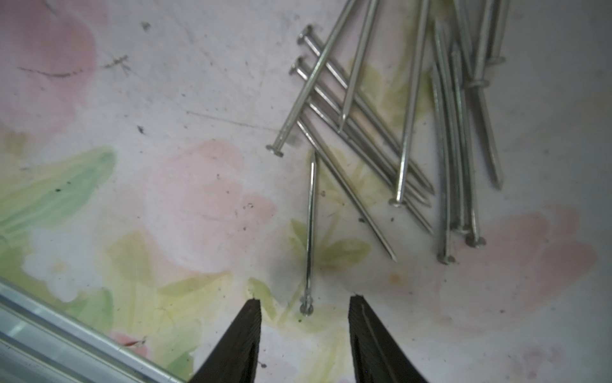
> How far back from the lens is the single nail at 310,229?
about 9.7 cm
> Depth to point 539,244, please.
about 9.2 cm
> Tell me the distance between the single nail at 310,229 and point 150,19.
about 9.7 cm
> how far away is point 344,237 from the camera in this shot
about 9.7 cm
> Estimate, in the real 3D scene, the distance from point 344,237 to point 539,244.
about 8.3 cm
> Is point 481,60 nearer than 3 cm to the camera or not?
no
